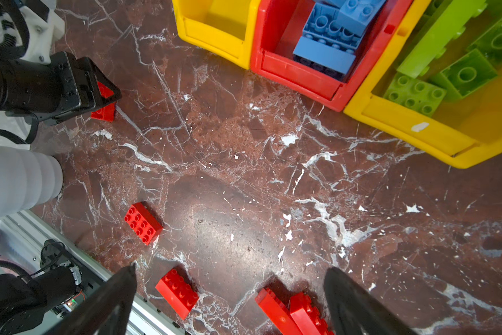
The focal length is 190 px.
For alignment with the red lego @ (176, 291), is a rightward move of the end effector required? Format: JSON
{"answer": false}
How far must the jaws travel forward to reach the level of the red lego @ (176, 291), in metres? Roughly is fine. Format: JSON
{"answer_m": 0.12}
